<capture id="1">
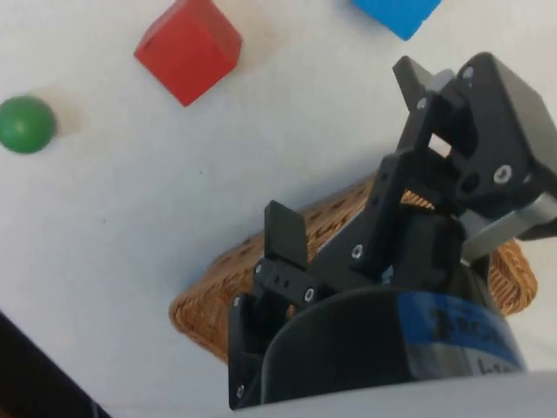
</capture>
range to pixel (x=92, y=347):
634 millimeters
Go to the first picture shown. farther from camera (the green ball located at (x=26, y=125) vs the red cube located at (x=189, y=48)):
The green ball
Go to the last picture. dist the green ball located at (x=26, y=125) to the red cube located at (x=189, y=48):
148 millimeters
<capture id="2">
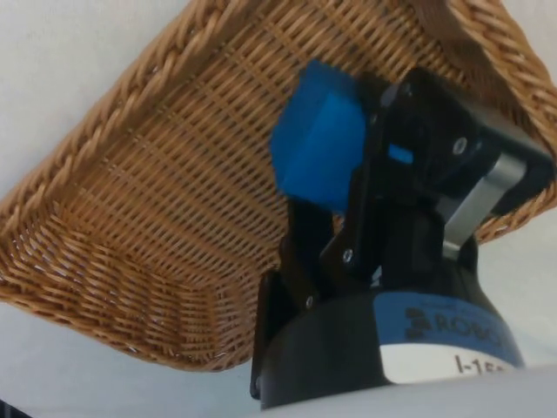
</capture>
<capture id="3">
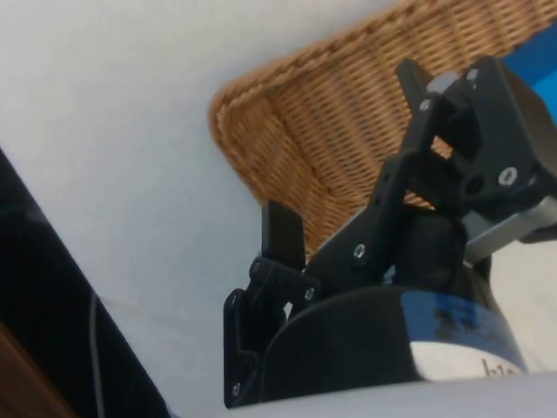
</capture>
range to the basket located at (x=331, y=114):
392 millimeters
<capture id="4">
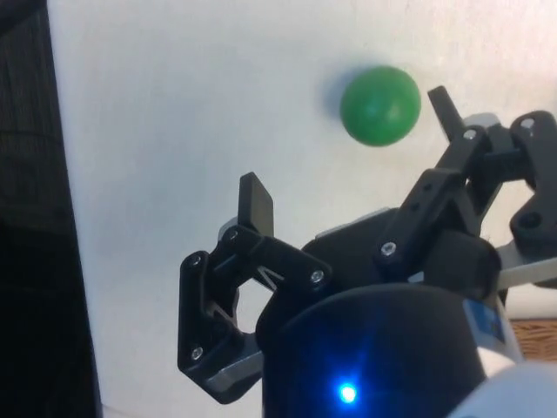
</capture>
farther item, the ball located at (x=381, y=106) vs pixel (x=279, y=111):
Pixel (x=279, y=111)
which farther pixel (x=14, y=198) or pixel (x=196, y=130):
Pixel (x=14, y=198)
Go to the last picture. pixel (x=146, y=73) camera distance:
317 millimeters
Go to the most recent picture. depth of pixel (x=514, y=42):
292 millimeters
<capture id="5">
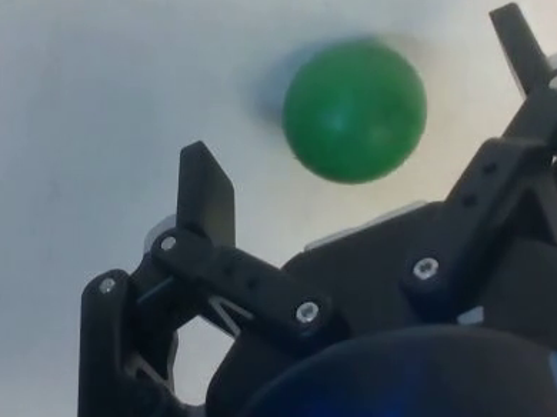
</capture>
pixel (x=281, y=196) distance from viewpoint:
318 millimeters
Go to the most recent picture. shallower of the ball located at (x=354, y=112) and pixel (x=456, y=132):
The ball located at (x=354, y=112)
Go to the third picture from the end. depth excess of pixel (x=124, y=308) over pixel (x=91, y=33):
206 millimeters
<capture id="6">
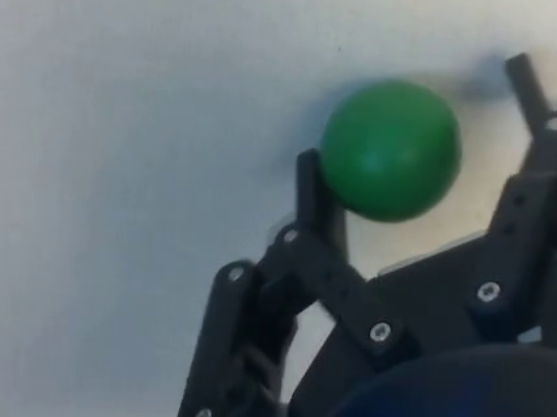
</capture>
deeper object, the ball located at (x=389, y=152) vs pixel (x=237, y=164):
Pixel (x=237, y=164)
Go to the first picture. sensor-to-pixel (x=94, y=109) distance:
431 millimeters
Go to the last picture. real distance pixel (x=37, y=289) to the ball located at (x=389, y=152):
172 millimeters
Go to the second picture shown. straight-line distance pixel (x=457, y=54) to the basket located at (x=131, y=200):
201 millimeters
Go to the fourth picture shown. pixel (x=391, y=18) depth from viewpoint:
288 millimeters
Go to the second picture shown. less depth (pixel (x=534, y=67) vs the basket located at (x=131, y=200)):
Pixel (x=534, y=67)
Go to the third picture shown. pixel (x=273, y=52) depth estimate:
386 millimeters
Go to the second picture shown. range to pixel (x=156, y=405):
548 millimeters
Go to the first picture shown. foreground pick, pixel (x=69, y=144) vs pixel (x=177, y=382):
Pixel (x=69, y=144)
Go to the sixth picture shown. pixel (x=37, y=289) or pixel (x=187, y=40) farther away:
Pixel (x=37, y=289)
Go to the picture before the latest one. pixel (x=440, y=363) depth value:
116 millimeters
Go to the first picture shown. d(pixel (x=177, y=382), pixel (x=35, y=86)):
408 millimeters
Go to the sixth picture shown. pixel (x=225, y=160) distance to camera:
278 millimeters
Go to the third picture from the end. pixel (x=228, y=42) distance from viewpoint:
303 millimeters
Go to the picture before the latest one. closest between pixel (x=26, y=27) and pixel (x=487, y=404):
Pixel (x=487, y=404)
